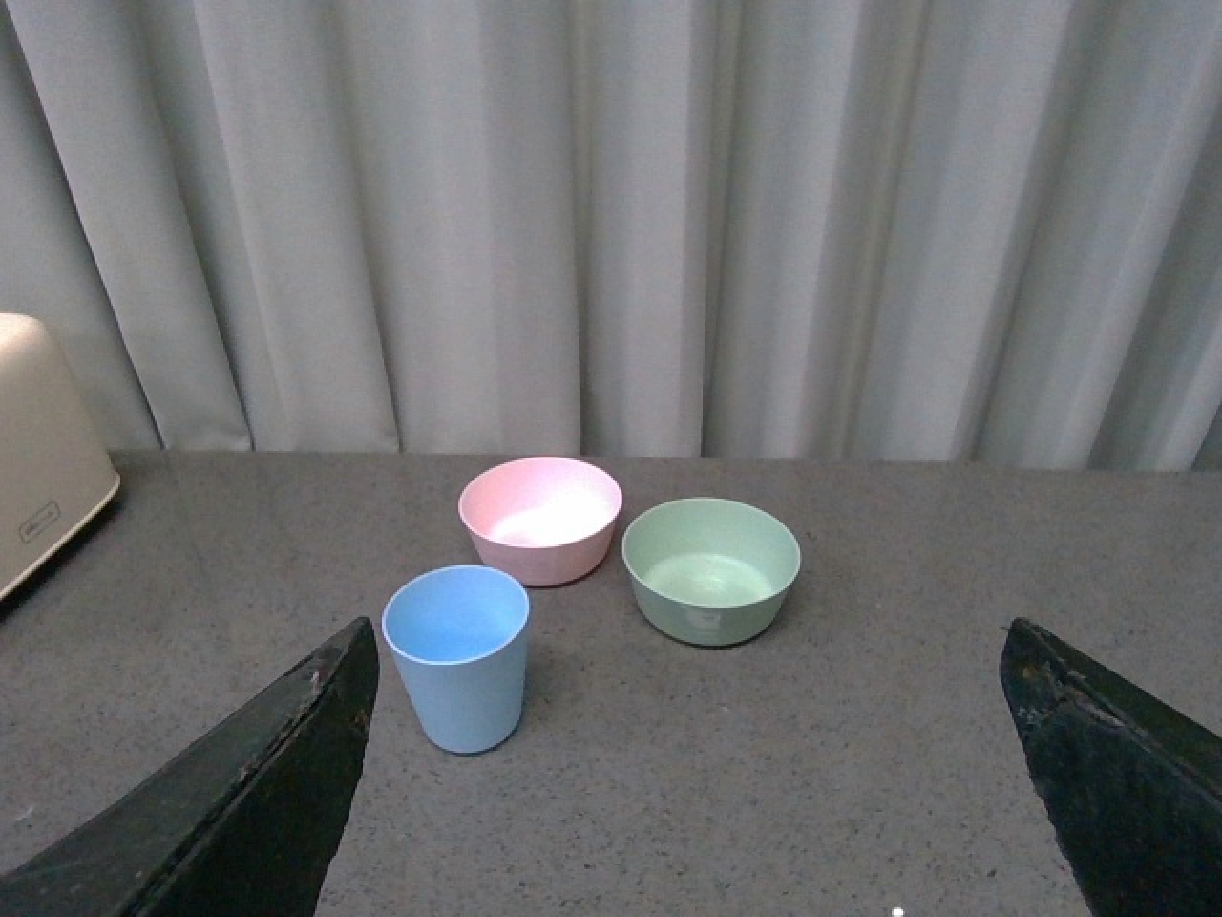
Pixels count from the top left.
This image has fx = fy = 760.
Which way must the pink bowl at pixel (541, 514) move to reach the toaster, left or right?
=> Left
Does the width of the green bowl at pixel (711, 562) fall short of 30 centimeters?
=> Yes
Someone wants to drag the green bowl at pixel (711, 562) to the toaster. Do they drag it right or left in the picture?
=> Left
